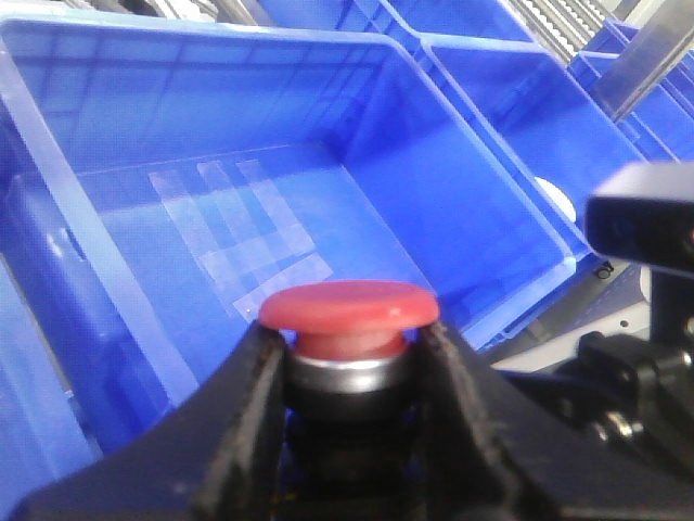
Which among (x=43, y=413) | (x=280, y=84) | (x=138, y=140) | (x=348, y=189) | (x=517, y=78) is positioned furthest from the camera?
(x=517, y=78)

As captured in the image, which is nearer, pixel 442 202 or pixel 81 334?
pixel 81 334

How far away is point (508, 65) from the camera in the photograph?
0.80 meters

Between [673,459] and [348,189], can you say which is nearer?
[673,459]

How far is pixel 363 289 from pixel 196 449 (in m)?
0.05

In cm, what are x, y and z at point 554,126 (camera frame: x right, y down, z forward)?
(33.4, -17.7, 86.5)

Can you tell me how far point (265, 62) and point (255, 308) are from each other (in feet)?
0.74

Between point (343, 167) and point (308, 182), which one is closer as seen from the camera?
point (308, 182)

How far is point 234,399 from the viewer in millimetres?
73

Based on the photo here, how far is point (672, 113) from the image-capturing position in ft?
2.96

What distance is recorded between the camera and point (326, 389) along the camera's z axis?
0.09 m

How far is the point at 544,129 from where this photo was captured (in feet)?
2.87

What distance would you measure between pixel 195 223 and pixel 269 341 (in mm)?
442

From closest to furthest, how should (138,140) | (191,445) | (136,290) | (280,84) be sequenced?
(191,445) < (136,290) < (138,140) < (280,84)

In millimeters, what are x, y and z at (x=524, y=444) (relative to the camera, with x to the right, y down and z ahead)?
(20, 24, 61)

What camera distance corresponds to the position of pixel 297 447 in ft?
0.30

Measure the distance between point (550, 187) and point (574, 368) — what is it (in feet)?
2.23

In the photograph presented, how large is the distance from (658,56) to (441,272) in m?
0.47

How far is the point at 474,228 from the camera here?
1.953 ft

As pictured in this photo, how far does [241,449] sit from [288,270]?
18.88 inches

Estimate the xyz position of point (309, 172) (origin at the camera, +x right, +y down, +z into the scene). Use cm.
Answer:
(-4.7, -7.9, 65.0)

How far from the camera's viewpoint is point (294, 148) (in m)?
0.66

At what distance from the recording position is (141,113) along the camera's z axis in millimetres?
449
